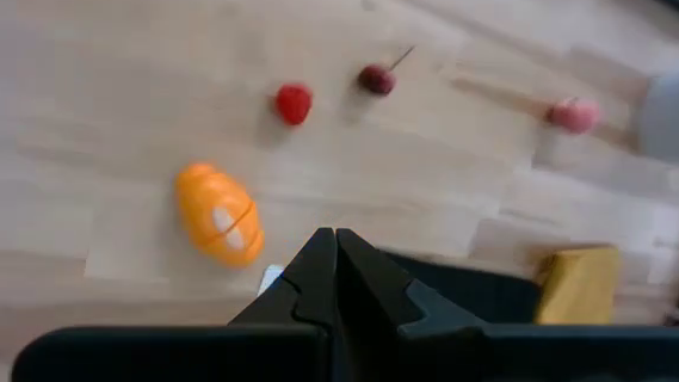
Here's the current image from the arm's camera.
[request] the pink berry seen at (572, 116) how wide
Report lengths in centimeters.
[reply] 3.0cm
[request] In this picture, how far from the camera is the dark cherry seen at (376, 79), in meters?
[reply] 0.266m
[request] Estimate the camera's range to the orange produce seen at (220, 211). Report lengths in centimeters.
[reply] 22.4cm
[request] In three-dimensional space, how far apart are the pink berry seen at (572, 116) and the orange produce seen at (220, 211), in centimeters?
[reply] 32.0cm
